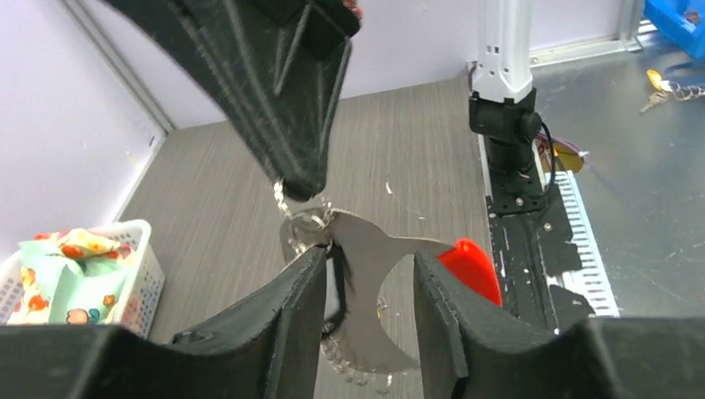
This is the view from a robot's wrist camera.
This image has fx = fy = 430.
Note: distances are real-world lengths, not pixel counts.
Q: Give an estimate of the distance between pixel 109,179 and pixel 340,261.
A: 89.6 cm
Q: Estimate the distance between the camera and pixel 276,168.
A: 14.5 cm
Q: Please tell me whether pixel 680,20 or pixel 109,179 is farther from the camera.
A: Pixel 109,179
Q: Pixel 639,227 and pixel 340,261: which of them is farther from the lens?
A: Pixel 639,227
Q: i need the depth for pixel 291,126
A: 14.8 cm
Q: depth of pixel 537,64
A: 80.5 cm
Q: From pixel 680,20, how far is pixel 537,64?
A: 23.1 cm
